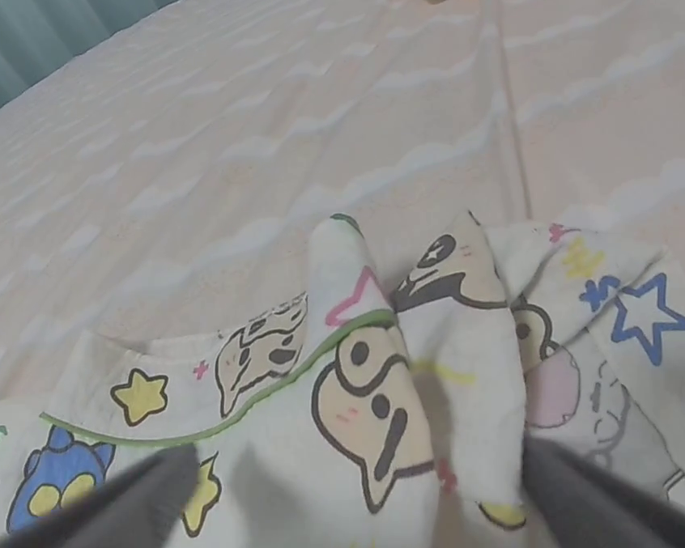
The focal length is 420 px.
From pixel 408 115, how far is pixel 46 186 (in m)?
0.35

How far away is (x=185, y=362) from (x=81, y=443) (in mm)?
50

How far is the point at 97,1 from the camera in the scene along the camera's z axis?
3.586ft

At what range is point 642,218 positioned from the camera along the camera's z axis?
0.13m

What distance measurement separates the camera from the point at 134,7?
1.15m

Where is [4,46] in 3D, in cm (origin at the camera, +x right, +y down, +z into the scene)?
(-118.2, -76.0, 108.0)

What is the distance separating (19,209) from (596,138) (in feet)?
1.54

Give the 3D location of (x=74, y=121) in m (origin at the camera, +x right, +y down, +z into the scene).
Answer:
(-0.356, -0.194, 0.474)

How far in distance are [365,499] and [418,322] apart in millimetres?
40

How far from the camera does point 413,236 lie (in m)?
0.16

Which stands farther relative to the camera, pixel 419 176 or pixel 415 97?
pixel 415 97

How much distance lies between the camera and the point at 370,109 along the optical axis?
0.23 meters

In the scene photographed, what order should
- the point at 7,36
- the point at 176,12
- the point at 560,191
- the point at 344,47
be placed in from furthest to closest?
the point at 7,36, the point at 176,12, the point at 344,47, the point at 560,191

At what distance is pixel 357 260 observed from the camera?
112 mm

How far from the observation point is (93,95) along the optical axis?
0.53 m

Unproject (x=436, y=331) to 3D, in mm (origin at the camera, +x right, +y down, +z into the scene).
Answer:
(21, 13, 94)

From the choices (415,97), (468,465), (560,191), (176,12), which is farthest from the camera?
(176,12)

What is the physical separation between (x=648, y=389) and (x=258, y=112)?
0.886 ft

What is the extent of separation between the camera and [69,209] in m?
0.29

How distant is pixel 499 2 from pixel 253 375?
322mm

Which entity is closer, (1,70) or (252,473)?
(252,473)

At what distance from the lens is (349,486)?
0.276 feet

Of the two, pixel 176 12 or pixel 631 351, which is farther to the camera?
pixel 176 12
